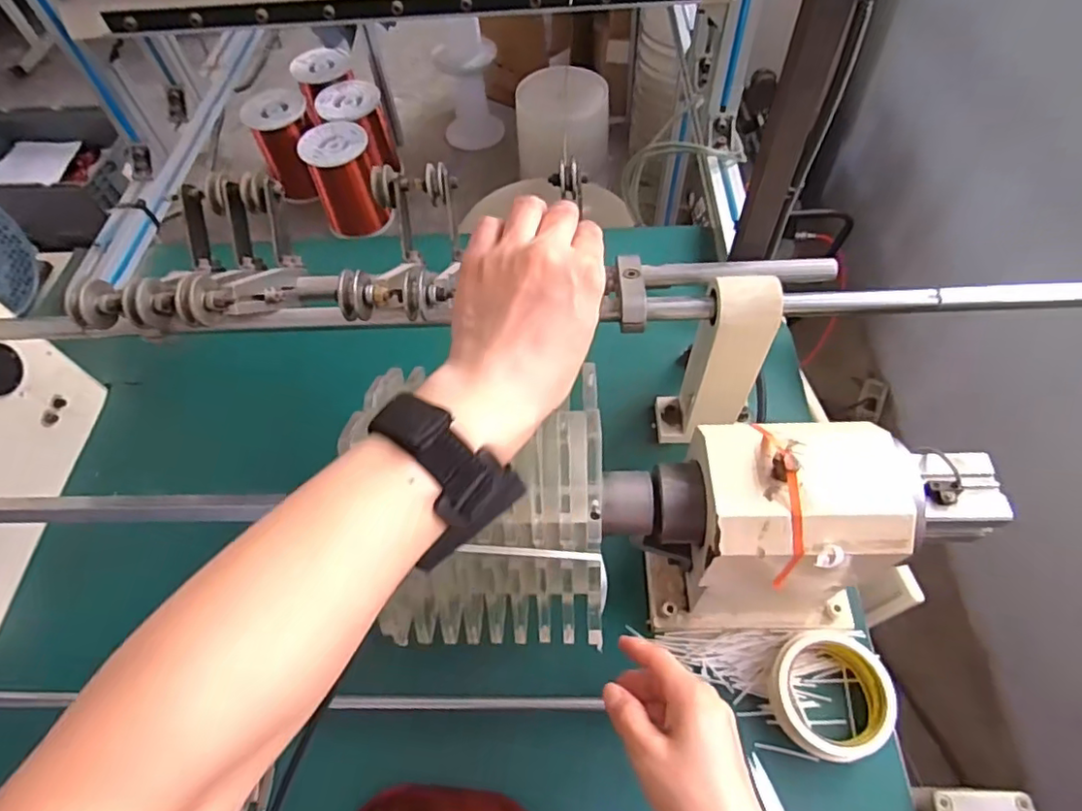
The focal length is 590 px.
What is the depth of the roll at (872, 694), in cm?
50.1
